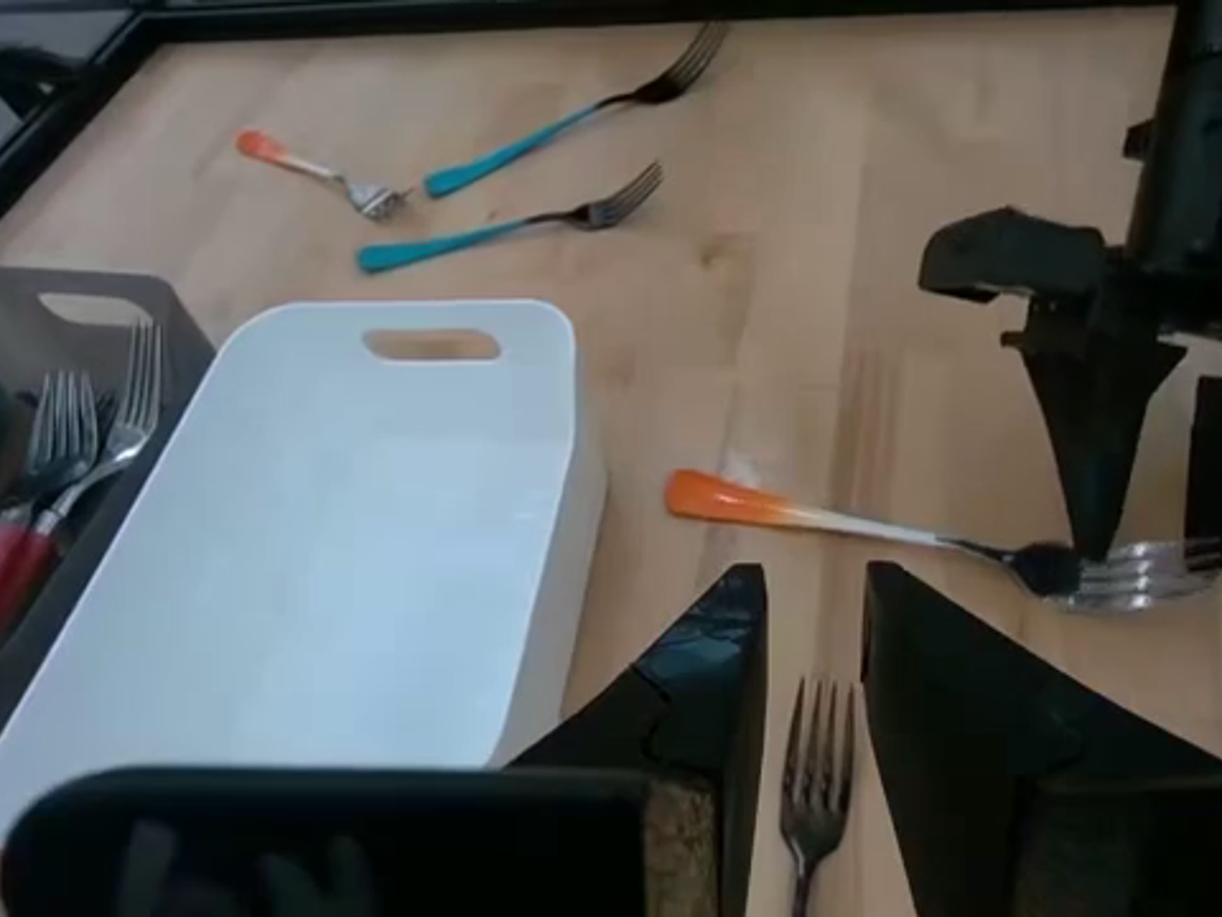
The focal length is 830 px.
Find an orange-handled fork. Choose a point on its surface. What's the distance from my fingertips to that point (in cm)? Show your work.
Where the fingertips would meet: at (803, 611), depth ≈ 11.0 cm
Orange-handled fork: at (1154, 571), depth ≈ 29.4 cm
Ahead = object depth - fingertip depth = 29.4 - 11.0 = 18.4 cm
Right of the fingertips ≈ 14.3 cm
Down from the fingertips ≈ 1.9 cm
Distance = √(ahead² + right² + down²) = √(18.4² + 14.3² + 1.9²) = 23.4 cm
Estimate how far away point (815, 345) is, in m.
0.379
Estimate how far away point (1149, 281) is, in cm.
24.0
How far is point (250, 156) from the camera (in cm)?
51.9
